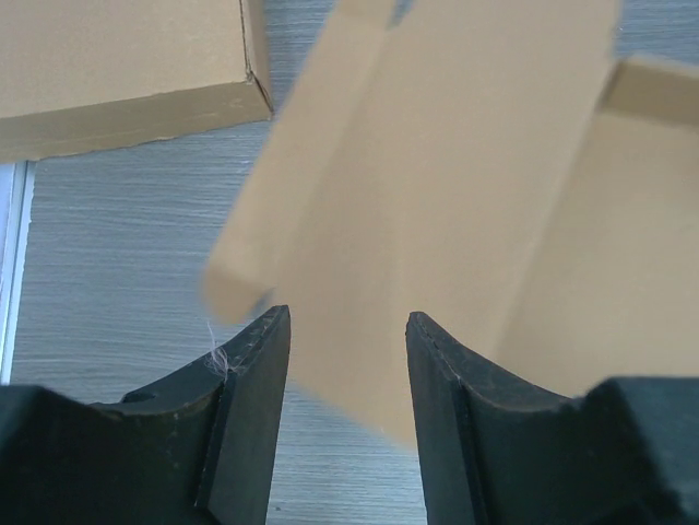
camera-to-point at [683, 34] distance: 36 centimetres.
camera range to the point at [132, 273]: 37 centimetres.
the point at [300, 25] rearward offset from the point at [500, 476]: 33 centimetres.
camera-to-point at [280, 290] distance: 36 centimetres.
real distance the point at [500, 476] to the point at [280, 290]: 31 centimetres.
real distance the point at [132, 273] to the point at [330, 186]: 19 centimetres.
d(the point at [683, 34], the point at [12, 330]): 63 centimetres.
depth of the point at [330, 186]: 36 centimetres.
